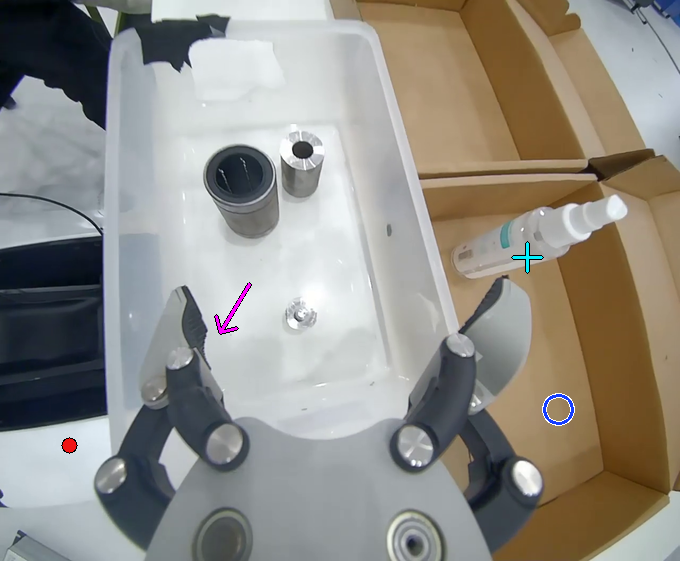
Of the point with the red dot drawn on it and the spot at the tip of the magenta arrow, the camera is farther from the point with the red dot drawn on it.
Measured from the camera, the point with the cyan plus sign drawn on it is 0.185 m away.
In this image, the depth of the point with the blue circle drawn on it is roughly 0.249 m.
